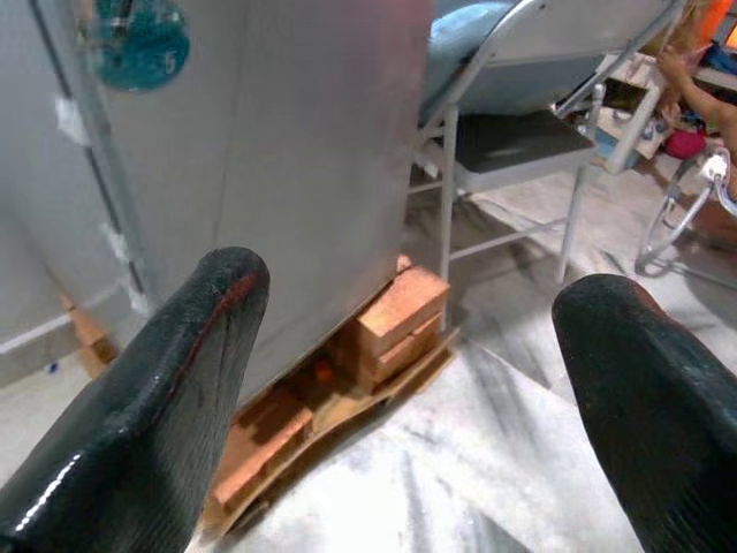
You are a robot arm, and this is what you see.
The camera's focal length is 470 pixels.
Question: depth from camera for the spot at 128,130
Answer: Depth: 35.2 cm.

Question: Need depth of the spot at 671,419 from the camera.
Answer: Around 6.6 cm.

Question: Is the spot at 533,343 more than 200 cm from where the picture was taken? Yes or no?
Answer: No

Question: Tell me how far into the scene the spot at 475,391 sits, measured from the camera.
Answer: Looks like 96.9 cm.

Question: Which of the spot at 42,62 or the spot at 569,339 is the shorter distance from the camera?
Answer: I'd say the spot at 569,339.

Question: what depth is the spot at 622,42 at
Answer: I'd say 87.1 cm.

